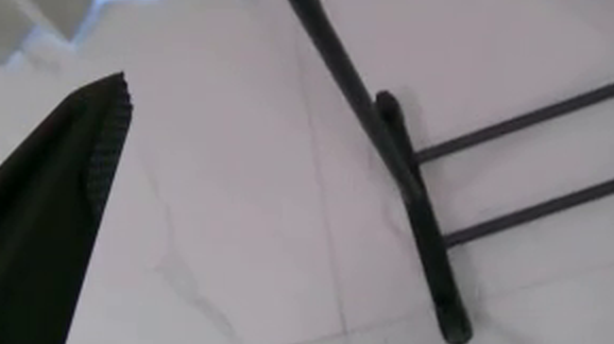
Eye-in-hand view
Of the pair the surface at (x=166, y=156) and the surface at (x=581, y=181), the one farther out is the surface at (x=166, y=156).
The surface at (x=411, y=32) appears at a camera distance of 1166 millimetres.
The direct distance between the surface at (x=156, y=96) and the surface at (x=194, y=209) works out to 266 millimetres.
